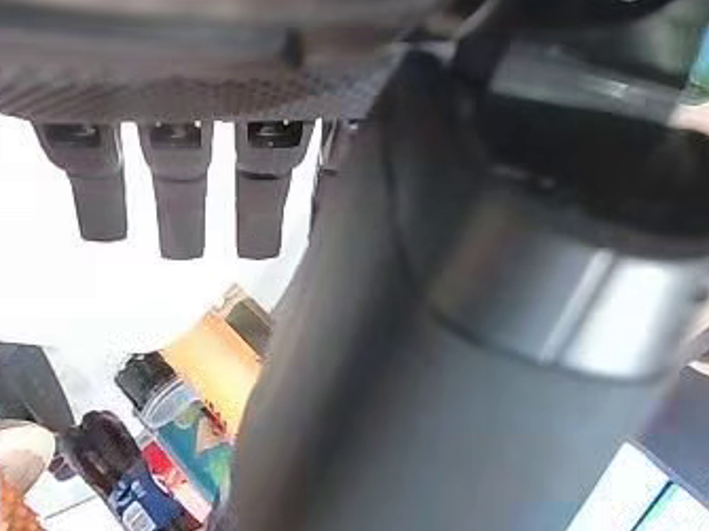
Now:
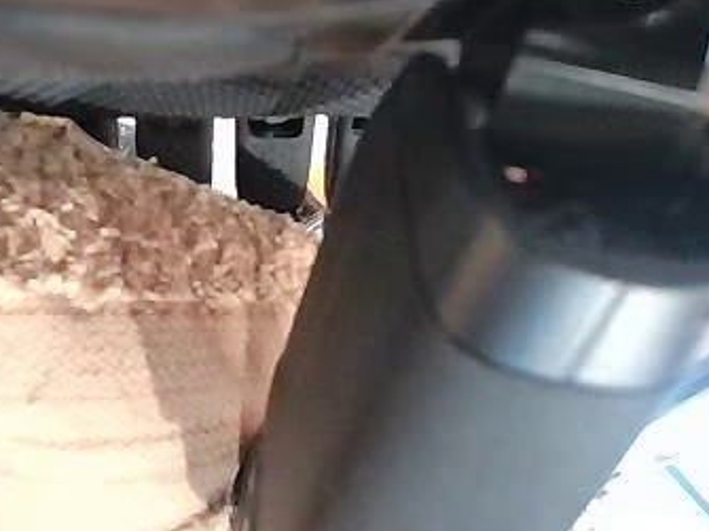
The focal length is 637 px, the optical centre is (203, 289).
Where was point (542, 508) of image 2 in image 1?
on the gripper
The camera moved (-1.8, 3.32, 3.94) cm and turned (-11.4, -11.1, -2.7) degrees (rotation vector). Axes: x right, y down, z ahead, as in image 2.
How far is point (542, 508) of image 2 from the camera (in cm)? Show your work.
Same point in image 1: it moves with the camera, so can't triangulate
Depth by eye ≈ 6.7 cm
